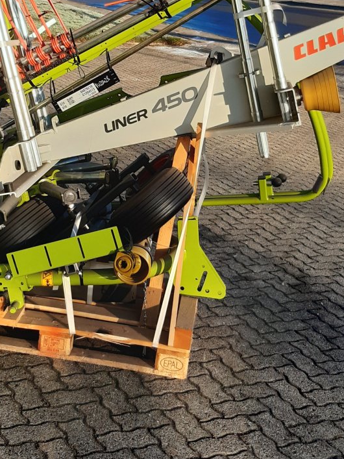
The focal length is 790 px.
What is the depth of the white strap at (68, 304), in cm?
414.5
